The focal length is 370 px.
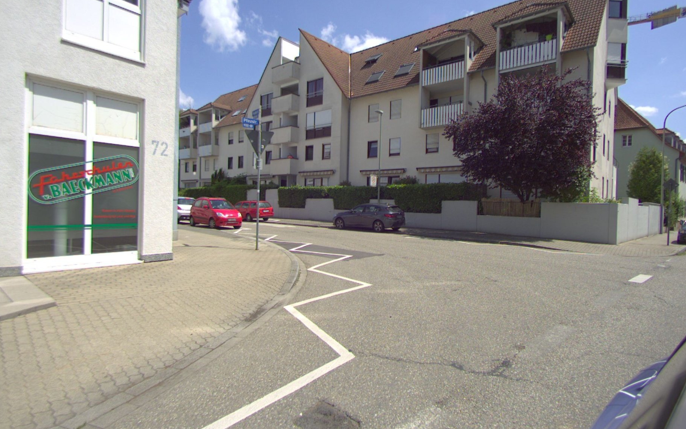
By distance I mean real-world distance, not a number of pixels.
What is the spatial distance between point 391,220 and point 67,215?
46.8 feet

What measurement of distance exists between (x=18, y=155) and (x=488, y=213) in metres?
18.8

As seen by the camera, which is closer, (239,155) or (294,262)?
(294,262)

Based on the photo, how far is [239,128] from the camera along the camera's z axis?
39.8 m

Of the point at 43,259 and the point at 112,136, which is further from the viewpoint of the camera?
the point at 112,136

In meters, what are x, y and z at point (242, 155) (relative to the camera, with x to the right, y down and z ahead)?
(-10.83, -6.10, 39.57)

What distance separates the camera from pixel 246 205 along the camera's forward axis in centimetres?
2624

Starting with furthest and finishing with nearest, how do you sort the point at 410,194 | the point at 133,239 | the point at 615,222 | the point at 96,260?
the point at 410,194 → the point at 615,222 → the point at 133,239 → the point at 96,260

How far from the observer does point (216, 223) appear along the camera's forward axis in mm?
17531

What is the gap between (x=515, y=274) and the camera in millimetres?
8191

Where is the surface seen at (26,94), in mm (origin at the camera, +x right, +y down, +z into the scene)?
(-5487, -1999, 6239)

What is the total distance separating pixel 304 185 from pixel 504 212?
1742 cm

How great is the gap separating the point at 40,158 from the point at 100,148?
100 centimetres

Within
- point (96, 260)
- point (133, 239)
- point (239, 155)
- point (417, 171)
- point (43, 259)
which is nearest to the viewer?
point (43, 259)

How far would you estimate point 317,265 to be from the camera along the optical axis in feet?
29.1

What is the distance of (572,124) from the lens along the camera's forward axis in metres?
16.3

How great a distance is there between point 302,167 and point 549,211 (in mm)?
19956

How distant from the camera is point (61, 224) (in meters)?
6.74

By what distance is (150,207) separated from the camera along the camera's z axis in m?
7.83

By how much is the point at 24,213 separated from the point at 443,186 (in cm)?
1828

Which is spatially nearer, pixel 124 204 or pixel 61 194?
pixel 61 194

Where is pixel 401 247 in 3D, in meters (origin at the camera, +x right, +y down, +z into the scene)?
(1.92, 1.05, 12.31)

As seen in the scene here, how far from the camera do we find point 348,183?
2882 centimetres
